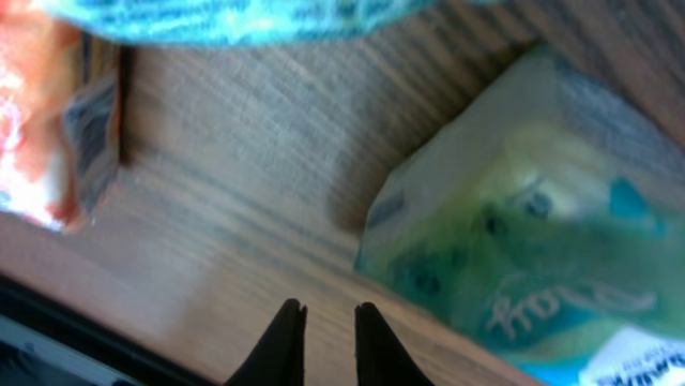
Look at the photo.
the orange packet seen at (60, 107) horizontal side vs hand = Left.
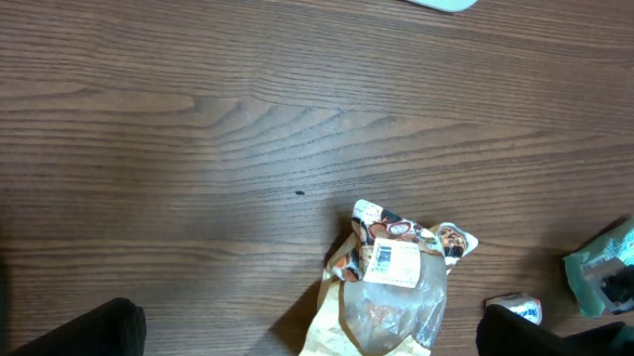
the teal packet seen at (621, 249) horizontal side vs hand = Right.
